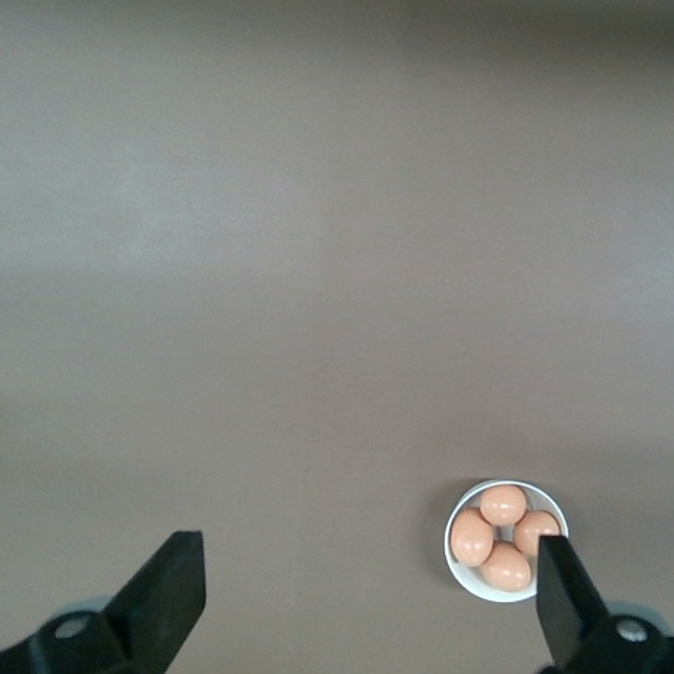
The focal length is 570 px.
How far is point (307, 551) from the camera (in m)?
0.577
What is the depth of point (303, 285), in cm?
56.0
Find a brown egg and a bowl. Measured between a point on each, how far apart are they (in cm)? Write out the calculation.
Brown egg: pixel (524, 539), depth ≈ 52.9 cm
Bowl: pixel (470, 579), depth ≈ 54.0 cm
Gap across the image ≈ 6.5 cm
Depth gap = 54.0 - 52.9 = 1.1 cm
Total distance = √(gap across the image² + depth gap²) = √(6.5² + 1.1²) = 6.6 cm
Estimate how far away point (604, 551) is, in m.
0.581
